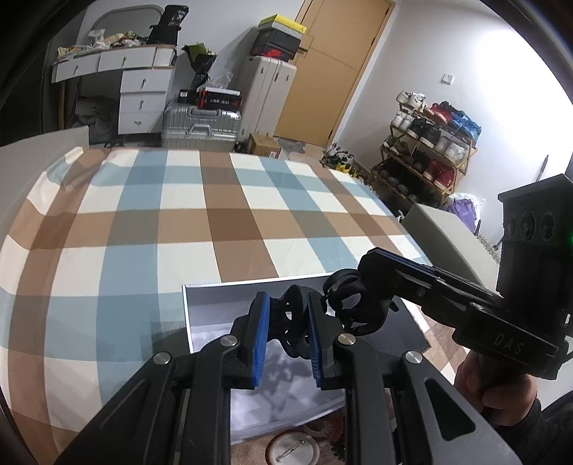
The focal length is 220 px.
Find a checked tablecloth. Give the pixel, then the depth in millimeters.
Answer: (x=215, y=222), 267 millimeters
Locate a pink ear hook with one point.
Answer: not in view
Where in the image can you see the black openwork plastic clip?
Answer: (x=292, y=324)
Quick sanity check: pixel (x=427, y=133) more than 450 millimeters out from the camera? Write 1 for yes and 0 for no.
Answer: 1
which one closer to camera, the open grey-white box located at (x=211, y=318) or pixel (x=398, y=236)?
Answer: the open grey-white box located at (x=211, y=318)
